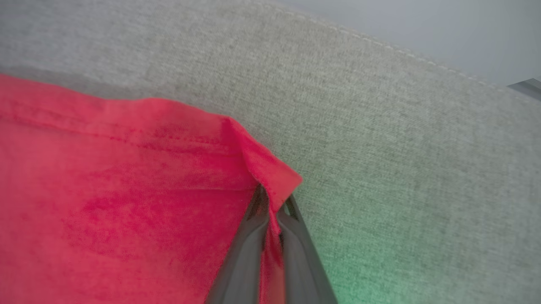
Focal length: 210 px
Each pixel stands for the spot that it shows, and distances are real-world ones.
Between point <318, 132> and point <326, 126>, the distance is 5 mm.
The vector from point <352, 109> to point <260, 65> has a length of 53 mm.
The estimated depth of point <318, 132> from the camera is 100 mm.
